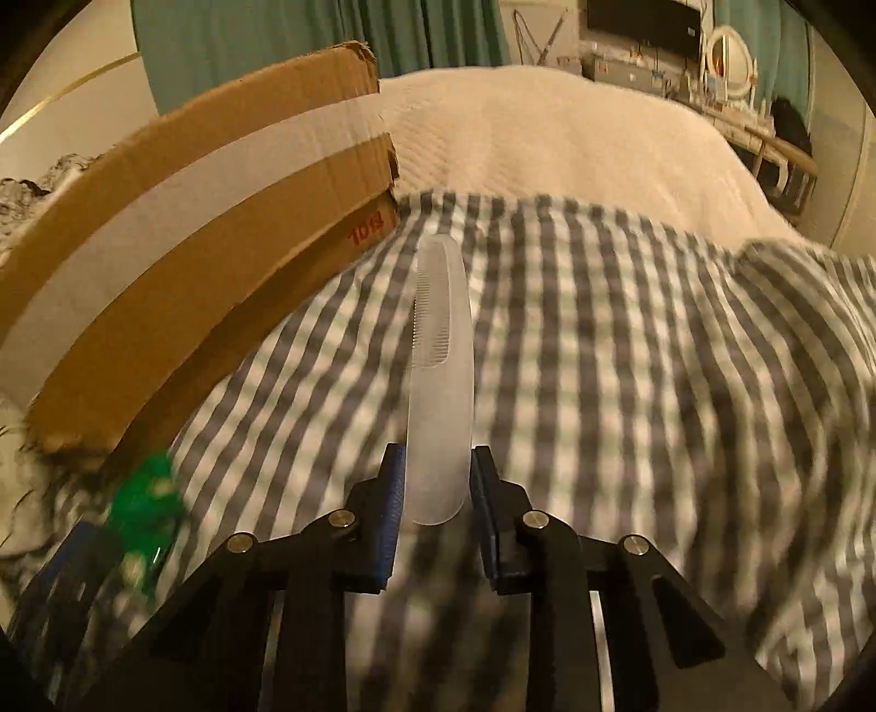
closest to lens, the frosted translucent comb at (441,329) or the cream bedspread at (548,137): The frosted translucent comb
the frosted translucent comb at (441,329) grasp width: 3 cm
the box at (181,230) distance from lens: 10 cm
